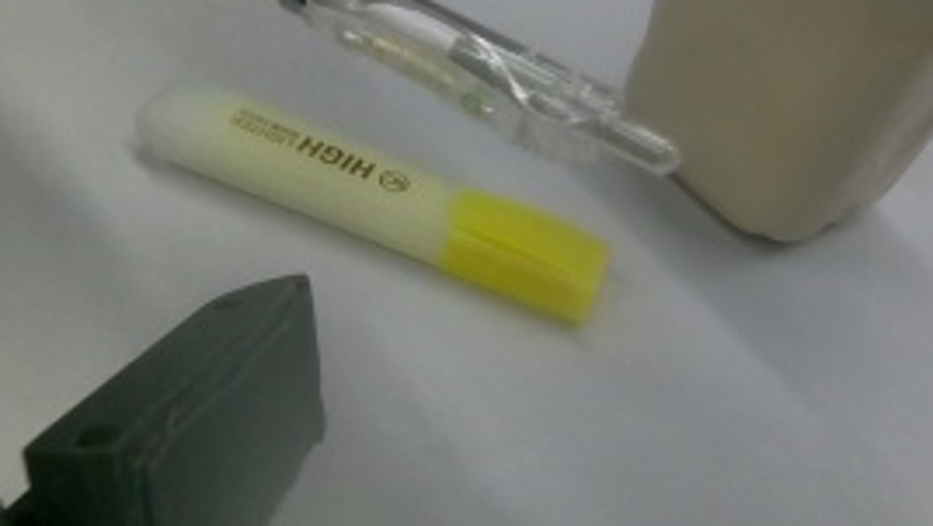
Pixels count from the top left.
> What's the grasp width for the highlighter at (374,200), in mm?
About 22mm.
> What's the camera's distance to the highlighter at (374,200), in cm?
It's 18.2cm away.
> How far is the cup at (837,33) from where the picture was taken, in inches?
7.2in or so.
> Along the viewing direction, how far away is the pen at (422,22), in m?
Depth: 0.116m.
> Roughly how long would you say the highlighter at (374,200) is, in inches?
I'd say 4.6in.
